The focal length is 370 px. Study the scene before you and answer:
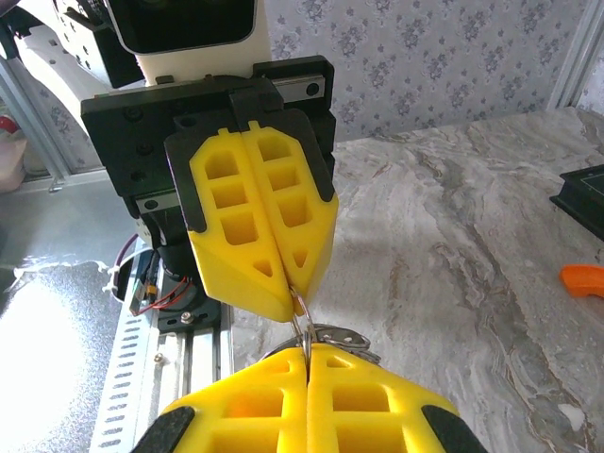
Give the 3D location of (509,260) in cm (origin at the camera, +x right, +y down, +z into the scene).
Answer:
(25.4, 4.1, 45.1)

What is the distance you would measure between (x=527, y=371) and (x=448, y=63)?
0.574 meters

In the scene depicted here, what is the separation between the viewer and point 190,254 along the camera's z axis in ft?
1.380

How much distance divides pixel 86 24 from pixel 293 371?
0.814 feet

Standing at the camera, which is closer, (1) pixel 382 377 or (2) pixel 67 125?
(1) pixel 382 377

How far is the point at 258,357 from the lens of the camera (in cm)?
38.0

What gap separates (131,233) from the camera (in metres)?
0.539

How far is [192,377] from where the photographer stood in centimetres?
37.0

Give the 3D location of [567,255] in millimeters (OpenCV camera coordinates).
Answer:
(325, 35, 449)

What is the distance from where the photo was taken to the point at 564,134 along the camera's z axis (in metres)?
0.661

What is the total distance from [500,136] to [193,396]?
2.435ft

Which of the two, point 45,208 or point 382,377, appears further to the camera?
point 45,208

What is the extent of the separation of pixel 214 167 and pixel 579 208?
0.540m

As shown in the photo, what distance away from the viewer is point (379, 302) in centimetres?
41.9

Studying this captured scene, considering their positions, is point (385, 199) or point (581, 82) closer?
point (385, 199)

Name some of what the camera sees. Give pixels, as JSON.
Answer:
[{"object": "keyring", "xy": [300, 311]}]

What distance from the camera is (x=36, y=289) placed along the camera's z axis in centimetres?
47.3

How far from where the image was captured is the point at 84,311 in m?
0.441
